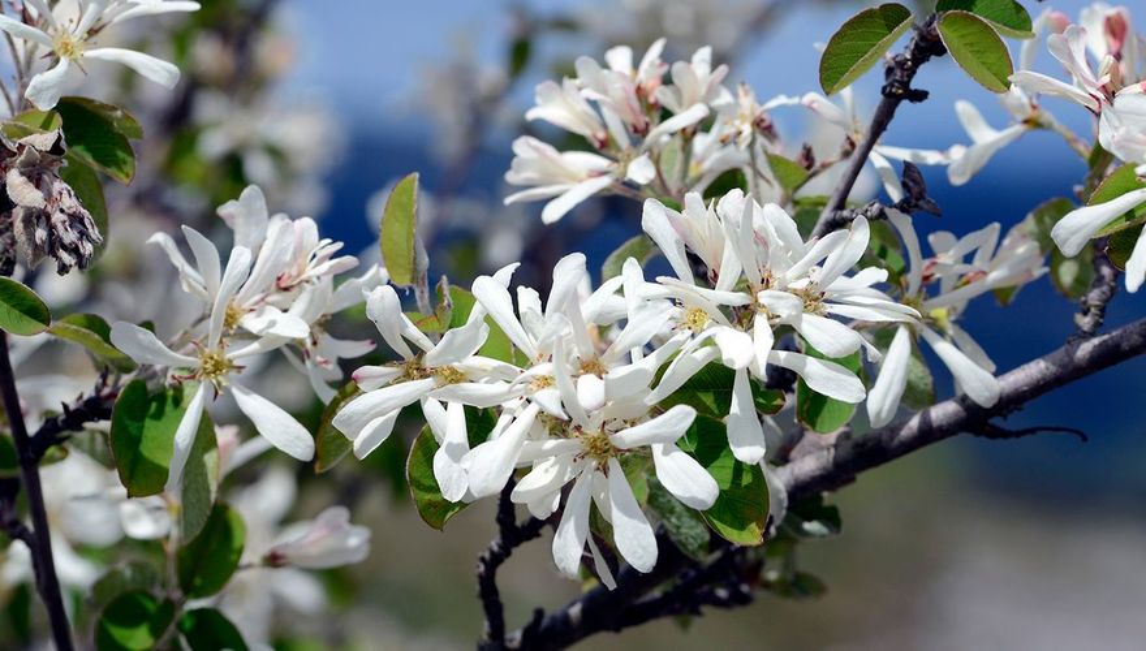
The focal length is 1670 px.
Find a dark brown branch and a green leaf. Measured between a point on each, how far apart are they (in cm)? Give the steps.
Dark brown branch: at (886, 111), depth ≈ 22.8 cm
Green leaf: at (199, 481), depth ≈ 23.5 cm
Difference across the image ≈ 10.8 cm
Depth difference = 23.5 - 22.8 = 0.7 cm
Total distance = √(difference across the image² + depth difference²) = √(10.8² + 0.7²) = 10.8 cm
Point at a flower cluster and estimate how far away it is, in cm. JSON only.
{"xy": [625, 367], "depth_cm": 19.5}
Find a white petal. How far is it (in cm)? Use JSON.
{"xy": [629, 522], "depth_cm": 20.2}
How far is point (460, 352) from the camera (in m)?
0.21
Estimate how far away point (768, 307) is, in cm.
20.3
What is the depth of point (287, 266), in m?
0.23
